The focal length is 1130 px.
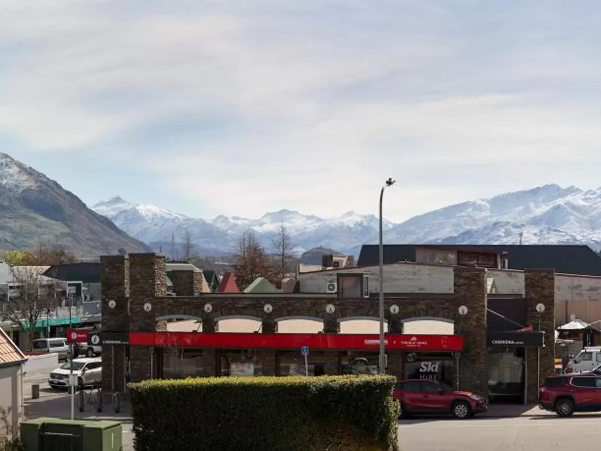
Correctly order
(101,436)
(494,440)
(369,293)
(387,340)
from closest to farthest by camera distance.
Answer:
(101,436), (494,440), (387,340), (369,293)

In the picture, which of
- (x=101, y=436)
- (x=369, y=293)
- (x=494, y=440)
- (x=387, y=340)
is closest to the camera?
(x=101, y=436)

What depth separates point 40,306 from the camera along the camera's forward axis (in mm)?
77561

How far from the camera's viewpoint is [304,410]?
2678 cm

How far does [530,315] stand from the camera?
44.6 m

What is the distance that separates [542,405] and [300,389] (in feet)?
52.8

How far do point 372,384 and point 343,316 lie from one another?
1618cm

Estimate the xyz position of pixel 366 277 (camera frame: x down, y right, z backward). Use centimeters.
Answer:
(251, 317, -5547)

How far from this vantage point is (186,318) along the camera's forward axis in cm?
4465

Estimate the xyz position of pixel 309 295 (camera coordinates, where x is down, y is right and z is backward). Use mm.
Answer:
(2748, 334, -44408)

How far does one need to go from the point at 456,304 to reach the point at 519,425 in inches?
264

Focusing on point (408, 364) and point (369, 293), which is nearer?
point (408, 364)

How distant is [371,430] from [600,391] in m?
15.0

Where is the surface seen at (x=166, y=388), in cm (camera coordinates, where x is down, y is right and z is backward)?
(381, -312, -2631)

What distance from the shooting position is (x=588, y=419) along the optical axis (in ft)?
125

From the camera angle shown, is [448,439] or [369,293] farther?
[369,293]

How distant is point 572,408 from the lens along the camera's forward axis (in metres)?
39.5

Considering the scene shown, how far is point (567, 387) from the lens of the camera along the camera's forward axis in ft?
130

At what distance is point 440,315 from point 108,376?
13482mm

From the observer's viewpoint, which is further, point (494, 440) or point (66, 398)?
point (66, 398)

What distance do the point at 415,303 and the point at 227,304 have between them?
23.6ft

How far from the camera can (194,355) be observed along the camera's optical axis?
146 feet

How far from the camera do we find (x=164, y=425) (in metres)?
26.4
